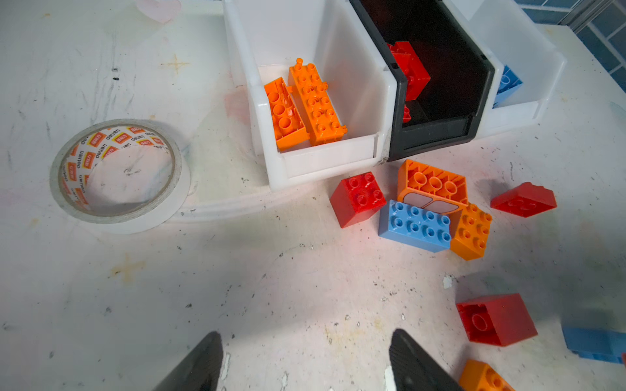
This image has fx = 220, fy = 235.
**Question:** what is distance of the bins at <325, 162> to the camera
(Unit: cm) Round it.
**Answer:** 20 centimeters

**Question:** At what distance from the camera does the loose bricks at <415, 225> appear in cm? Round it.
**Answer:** 21 centimeters

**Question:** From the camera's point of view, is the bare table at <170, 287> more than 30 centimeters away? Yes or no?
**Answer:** no

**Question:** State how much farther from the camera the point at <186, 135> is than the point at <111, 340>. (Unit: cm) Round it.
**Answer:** 7 centimeters

